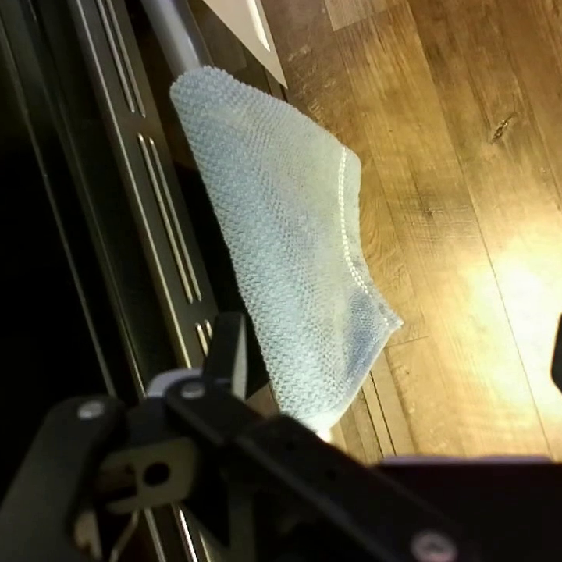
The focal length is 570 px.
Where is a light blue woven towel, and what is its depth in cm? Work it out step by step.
Pixel: (325, 307)
Endpoints: (250, 86), (357, 392)
Span in the image = sqrt((357 - 250)^2 + (392 - 86)^2) = 324 px
Actual span ≈ 20.7 cm
Distance = focal length * actual span / span in the image = 570 * 20.7 / 324 = 36.4 cm
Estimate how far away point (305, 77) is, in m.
1.166
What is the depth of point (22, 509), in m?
0.084
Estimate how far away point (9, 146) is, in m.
0.288
